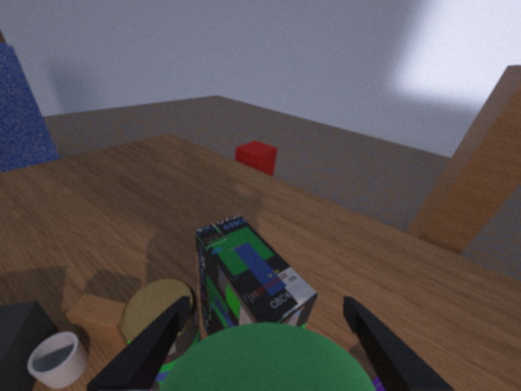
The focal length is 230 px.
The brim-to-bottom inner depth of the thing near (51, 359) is 1.5 inches.
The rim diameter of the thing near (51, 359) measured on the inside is 1.4 inches.
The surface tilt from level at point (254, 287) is 0 deg.
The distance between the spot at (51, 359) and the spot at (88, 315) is 2.4 inches.
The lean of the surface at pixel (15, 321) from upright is 89 deg.
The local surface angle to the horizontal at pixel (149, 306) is 0 deg.
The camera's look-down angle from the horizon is 33 deg.
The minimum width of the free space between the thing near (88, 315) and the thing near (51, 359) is 0.5 inches.
